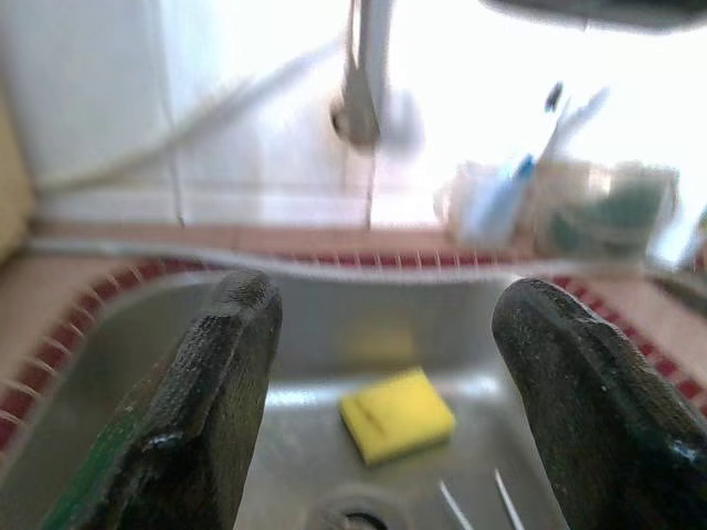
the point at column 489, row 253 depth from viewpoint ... 43.8 centimeters
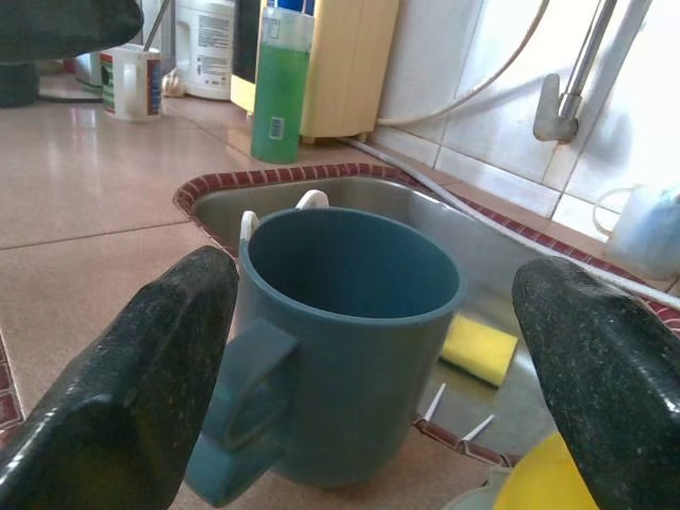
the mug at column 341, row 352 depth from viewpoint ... 12.7 centimeters
